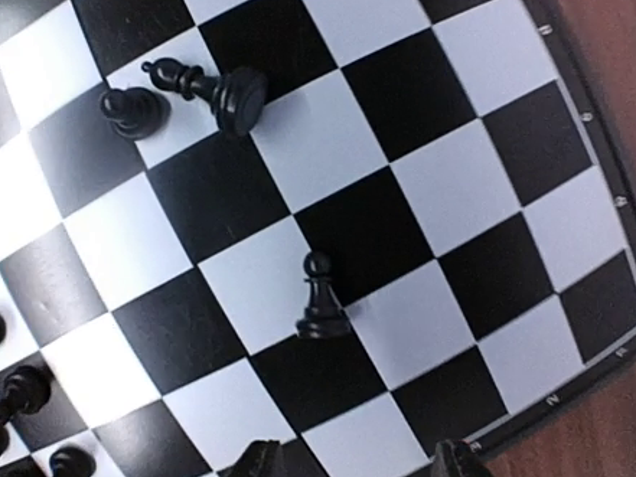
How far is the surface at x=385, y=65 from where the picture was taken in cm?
around 13.6 cm
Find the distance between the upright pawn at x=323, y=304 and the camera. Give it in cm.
around 13.6 cm
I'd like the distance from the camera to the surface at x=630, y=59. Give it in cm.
around 15.5 cm
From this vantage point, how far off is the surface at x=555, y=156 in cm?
around 14.1 cm
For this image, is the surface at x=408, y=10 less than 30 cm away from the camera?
yep
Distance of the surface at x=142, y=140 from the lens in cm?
around 13.6 cm
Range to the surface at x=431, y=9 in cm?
around 13.4 cm
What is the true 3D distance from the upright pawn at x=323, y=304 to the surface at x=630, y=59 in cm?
around 14.9 cm
